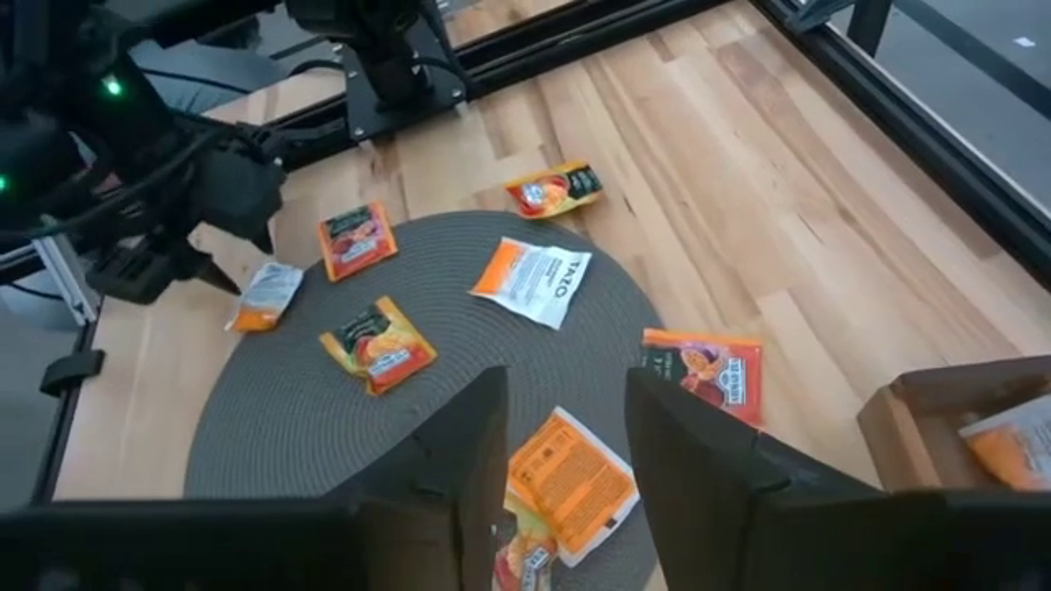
**Question:** What is the 3D position of the grey disc relative to the camera, given as x, y, z in inches with axes x right, y down, z forward?
**Answer:** (-6.7, 3.9, 15.7)

**Question:** Hey, could you tell me where the packet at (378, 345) sits relative to the gripper camera? Give me x, y, z in inches, with the axes defined as x right, y down, z forward.
**Answer:** (-4.3, 1.4, 16.3)

